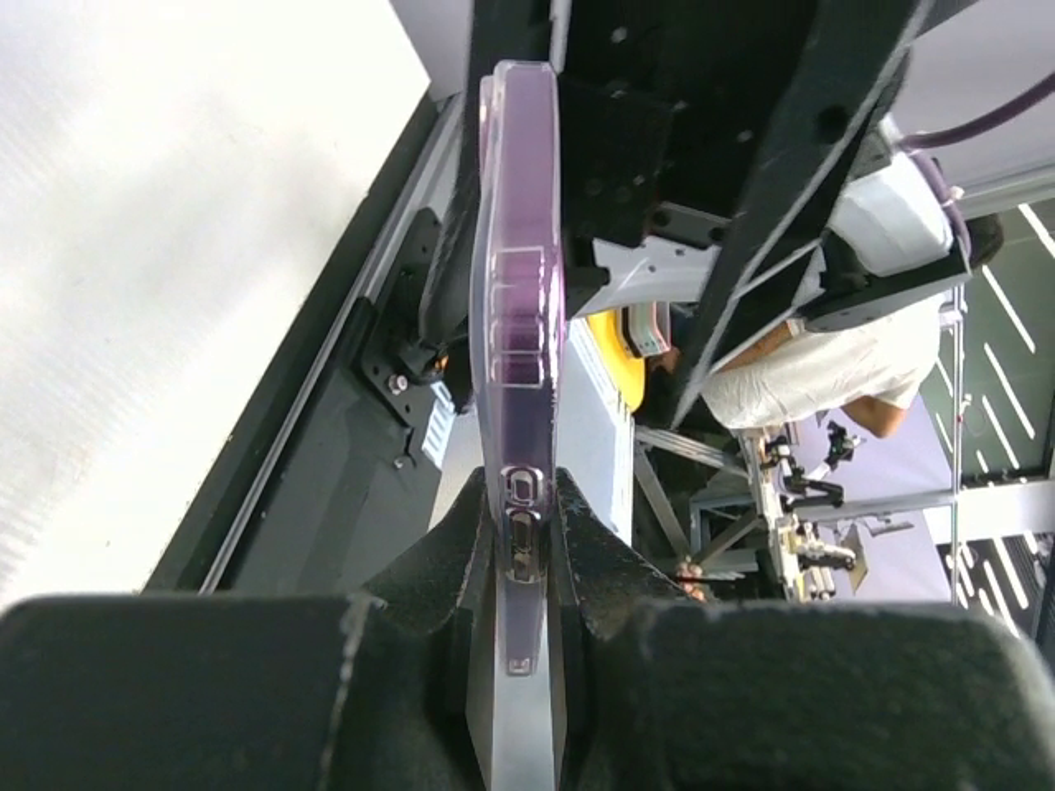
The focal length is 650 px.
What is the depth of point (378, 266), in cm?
47.3
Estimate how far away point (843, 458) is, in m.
3.891
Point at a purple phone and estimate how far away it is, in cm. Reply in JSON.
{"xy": [518, 262], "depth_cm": 8.3}
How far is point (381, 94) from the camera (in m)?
0.527
